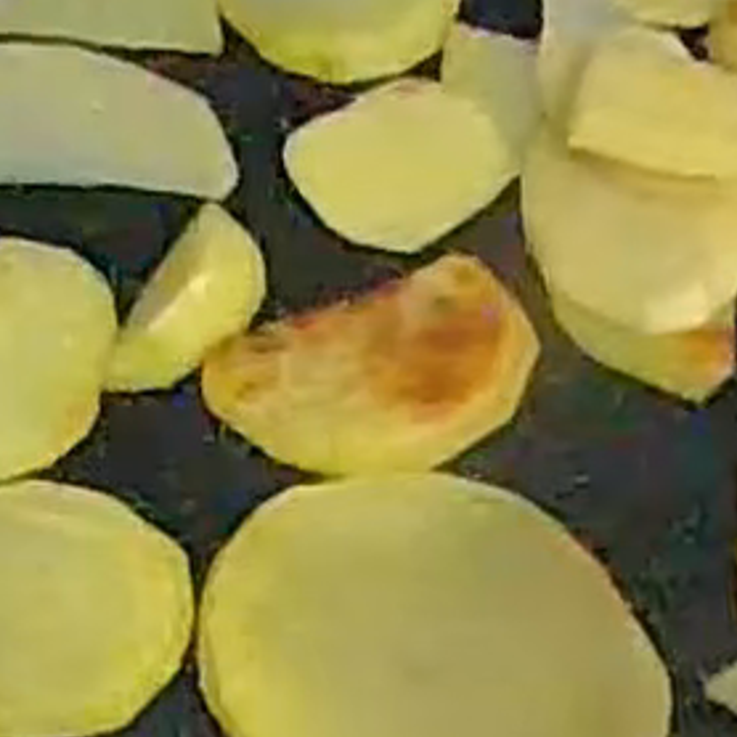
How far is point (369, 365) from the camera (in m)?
0.31
